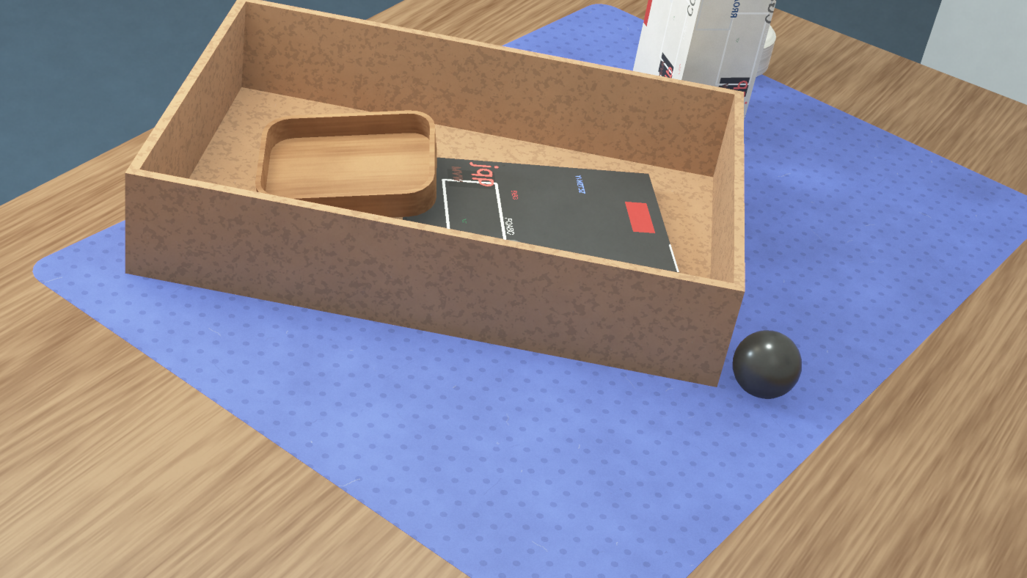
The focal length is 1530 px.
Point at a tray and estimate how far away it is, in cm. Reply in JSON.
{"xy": [352, 161], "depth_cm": 107.2}
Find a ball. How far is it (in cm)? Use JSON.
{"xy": [766, 364], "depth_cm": 93.3}
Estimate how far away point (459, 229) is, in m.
1.034
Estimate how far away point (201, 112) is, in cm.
106.0
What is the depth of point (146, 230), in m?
0.948
